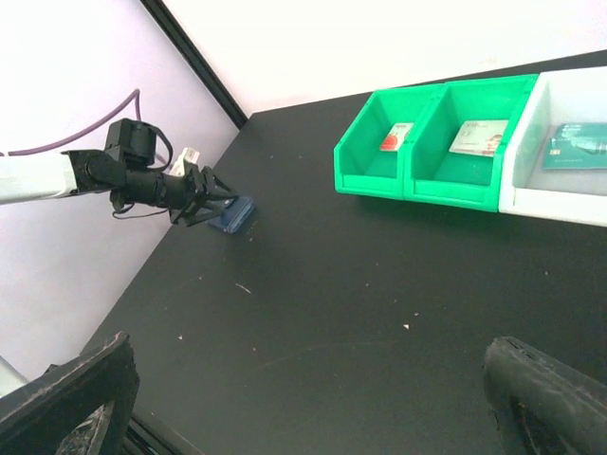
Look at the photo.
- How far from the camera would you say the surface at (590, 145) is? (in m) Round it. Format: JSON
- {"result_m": 0.44}
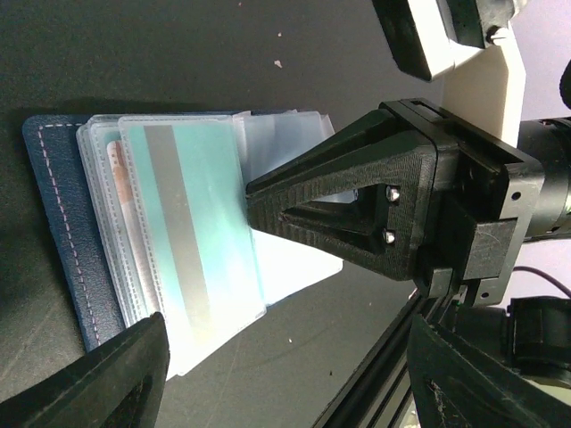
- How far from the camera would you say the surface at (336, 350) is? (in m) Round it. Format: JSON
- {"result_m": 0.25}
